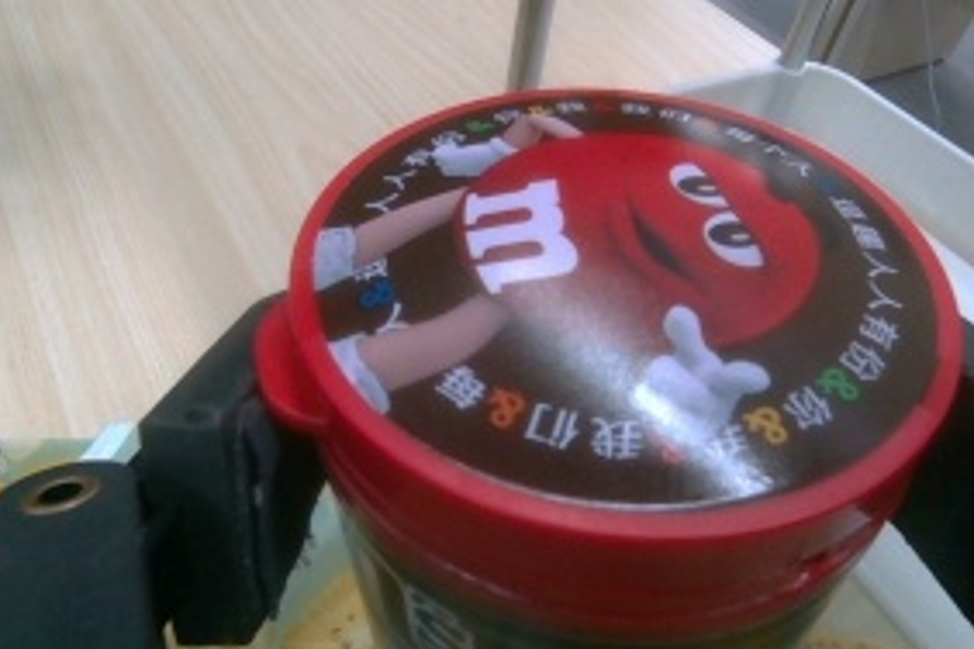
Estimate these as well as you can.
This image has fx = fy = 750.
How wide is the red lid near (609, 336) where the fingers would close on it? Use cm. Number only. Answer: 6.4
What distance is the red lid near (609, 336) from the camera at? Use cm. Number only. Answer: 7.1
